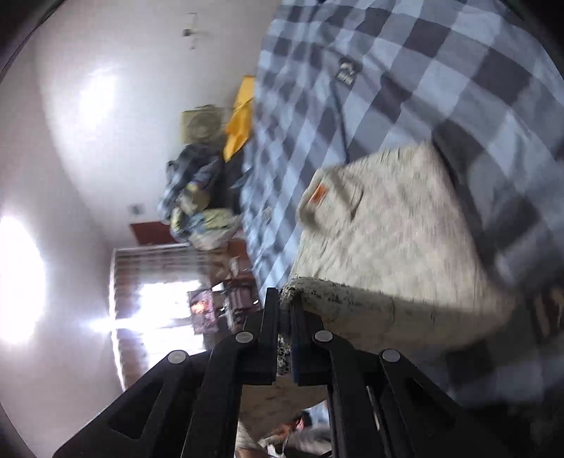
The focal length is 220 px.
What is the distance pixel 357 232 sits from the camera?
0.312 metres

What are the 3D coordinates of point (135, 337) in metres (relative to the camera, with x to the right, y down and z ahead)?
(-2.235, 1.483, 2.538)

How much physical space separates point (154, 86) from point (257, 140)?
1.470 m

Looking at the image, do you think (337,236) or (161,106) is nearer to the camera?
(337,236)

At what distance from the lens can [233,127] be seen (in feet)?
2.861

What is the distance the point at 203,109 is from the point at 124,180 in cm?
129.1

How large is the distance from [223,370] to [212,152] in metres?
2.177

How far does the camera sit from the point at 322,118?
0.382 meters

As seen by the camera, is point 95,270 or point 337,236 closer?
point 337,236

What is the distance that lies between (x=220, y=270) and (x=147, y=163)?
174.7cm

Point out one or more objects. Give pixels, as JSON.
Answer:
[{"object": "bright window", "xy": [158, 306]}, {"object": "bedspread", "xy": [405, 70]}]

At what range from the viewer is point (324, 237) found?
39.3 centimetres

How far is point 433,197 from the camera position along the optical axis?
0.190 meters

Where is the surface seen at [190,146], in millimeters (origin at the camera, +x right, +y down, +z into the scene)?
(-877, -905, 1813)

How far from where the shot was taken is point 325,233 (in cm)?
38.9

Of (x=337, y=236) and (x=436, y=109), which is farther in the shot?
(x=337, y=236)

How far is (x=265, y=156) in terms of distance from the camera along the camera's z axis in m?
0.721

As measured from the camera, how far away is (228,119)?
5.796 ft
